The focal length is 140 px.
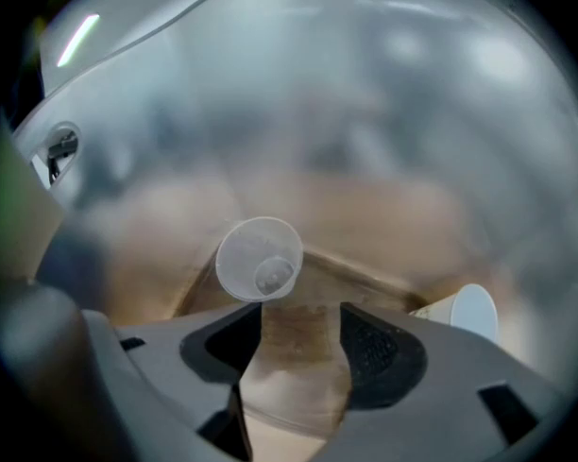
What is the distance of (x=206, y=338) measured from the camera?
0.140 ft

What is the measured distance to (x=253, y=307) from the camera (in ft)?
0.262

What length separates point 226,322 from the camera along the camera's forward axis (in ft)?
0.187

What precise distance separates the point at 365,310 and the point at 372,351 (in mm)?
23

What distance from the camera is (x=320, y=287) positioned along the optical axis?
9.37 inches

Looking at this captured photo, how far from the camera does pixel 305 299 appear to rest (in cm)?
23.2

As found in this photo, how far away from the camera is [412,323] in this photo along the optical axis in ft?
0.140

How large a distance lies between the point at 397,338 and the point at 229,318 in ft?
0.243

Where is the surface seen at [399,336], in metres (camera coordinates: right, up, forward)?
(0.041, -0.041, 0.037)

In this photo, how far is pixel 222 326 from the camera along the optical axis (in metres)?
0.053

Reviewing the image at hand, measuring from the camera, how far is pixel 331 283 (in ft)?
0.781

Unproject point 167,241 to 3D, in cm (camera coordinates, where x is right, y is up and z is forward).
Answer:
(-27.3, -2.2, 26.9)

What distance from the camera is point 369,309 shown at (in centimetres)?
6.7

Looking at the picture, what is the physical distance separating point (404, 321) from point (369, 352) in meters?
0.023

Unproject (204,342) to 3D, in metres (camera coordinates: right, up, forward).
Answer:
(-0.031, -0.040, 0.040)
